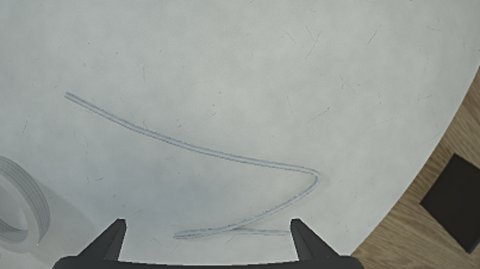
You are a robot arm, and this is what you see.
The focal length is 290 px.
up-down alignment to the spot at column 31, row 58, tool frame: Up: 85 mm
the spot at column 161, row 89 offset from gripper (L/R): Left: 33 mm
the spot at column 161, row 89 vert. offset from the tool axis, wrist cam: Up: 59 mm
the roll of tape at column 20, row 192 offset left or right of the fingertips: Left: 158 mm
